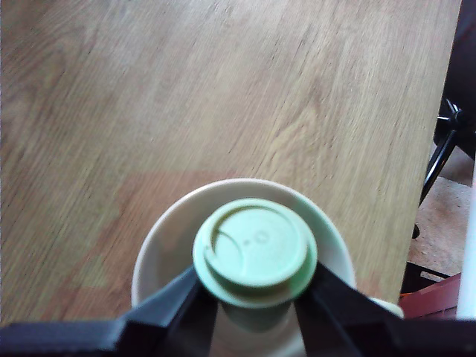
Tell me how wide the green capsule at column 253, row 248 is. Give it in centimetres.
Just about 3.3 centimetres.
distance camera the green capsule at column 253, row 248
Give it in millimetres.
Approximately 94 millimetres.
